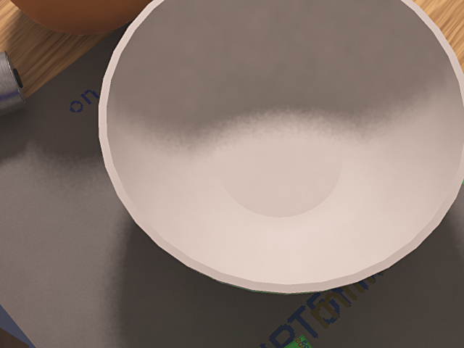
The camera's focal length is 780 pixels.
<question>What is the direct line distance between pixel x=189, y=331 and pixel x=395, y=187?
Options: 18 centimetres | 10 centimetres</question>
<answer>10 centimetres</answer>
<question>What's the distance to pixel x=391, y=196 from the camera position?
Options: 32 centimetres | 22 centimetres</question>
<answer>32 centimetres</answer>
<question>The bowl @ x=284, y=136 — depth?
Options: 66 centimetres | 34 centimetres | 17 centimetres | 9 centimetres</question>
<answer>34 centimetres</answer>
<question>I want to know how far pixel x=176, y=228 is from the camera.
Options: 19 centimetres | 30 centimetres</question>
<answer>30 centimetres</answer>
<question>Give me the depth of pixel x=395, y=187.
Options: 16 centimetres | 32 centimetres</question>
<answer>32 centimetres</answer>
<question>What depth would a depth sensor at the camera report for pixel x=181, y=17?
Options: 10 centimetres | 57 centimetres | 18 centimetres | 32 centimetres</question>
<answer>32 centimetres</answer>
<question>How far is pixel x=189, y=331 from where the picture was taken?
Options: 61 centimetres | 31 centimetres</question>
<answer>31 centimetres</answer>
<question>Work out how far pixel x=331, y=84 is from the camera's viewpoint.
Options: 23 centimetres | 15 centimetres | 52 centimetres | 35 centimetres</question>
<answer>35 centimetres</answer>
